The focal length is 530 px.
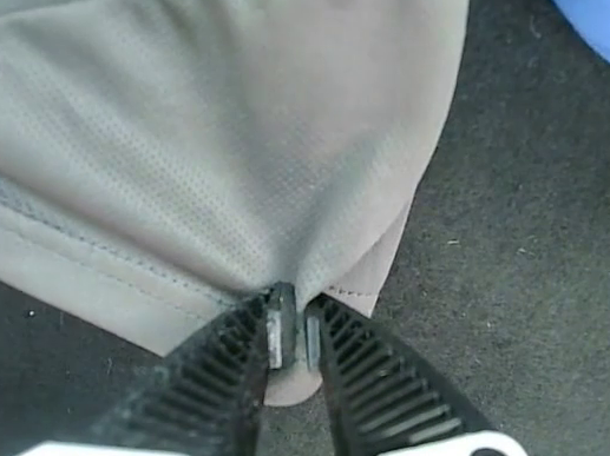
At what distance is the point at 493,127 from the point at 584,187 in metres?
0.032

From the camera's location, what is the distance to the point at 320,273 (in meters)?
0.133

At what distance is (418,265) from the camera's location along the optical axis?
0.162 m

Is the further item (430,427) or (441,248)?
(441,248)

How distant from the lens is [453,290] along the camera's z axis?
165 mm

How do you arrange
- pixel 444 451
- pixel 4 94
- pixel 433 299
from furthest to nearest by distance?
pixel 433 299 > pixel 4 94 > pixel 444 451

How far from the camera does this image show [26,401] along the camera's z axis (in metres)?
0.191

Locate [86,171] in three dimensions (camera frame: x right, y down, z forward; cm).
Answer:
(-5.3, -1.4, 13.3)

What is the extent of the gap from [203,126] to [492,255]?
0.092m

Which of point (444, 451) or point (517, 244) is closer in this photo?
point (444, 451)

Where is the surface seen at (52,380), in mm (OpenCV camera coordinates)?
(-85, 51, 186)

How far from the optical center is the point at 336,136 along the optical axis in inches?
5.29

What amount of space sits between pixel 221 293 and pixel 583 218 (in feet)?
0.344

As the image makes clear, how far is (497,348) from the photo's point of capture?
0.569ft

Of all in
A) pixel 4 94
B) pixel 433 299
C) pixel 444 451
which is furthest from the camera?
pixel 433 299

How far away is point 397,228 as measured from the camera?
0.150 m

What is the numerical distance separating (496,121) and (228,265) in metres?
0.081

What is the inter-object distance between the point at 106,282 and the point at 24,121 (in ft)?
0.146

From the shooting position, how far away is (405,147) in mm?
135

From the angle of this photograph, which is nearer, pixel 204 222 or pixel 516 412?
pixel 204 222

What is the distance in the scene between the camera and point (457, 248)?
0.159 metres

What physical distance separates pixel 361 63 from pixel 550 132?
56 mm

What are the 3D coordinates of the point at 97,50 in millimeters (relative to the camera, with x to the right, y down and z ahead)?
(-50, -43, 129)
